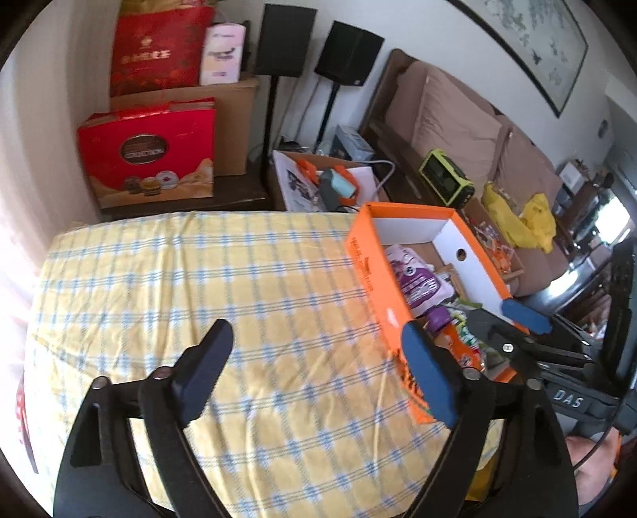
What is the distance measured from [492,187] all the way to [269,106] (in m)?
1.018

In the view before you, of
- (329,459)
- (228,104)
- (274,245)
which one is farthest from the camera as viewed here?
(228,104)

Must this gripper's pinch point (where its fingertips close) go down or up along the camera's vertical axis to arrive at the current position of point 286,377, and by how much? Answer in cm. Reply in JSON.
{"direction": "down", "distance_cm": 7.4}

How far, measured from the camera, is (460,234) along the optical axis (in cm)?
33.0

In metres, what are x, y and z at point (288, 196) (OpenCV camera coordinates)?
(-0.067, -0.143, 0.564)

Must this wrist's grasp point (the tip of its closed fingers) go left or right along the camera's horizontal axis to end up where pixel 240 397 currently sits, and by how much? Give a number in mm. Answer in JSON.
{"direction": "left", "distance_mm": 66}

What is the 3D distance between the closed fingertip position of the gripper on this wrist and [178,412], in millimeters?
87

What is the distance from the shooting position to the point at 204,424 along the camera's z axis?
0.510 ft

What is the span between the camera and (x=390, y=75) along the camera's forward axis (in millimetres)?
773

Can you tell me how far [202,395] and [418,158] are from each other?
2.700 feet

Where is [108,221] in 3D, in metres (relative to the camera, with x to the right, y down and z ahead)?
(-0.515, -0.088, 0.442)

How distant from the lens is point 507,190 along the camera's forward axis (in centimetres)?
102.7

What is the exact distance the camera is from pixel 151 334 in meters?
0.189

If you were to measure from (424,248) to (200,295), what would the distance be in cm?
32.8

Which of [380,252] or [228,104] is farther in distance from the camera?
[228,104]

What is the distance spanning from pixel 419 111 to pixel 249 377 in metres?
0.950

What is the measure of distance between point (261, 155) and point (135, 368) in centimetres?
82.9

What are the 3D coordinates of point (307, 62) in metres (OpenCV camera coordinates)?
(-0.035, -0.716, 0.696)

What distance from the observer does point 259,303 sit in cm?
24.5

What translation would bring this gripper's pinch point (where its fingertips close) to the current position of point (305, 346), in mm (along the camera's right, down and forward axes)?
(-11, 52, 99)

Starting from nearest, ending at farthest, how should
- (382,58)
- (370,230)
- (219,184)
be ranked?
(370,230) < (219,184) < (382,58)

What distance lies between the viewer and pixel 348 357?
23.3cm

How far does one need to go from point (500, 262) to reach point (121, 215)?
3.632 feet

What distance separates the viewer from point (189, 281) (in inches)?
9.30

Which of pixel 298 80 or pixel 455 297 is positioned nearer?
pixel 455 297

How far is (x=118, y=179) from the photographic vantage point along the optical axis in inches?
16.09

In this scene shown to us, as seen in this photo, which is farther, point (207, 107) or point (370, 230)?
point (207, 107)
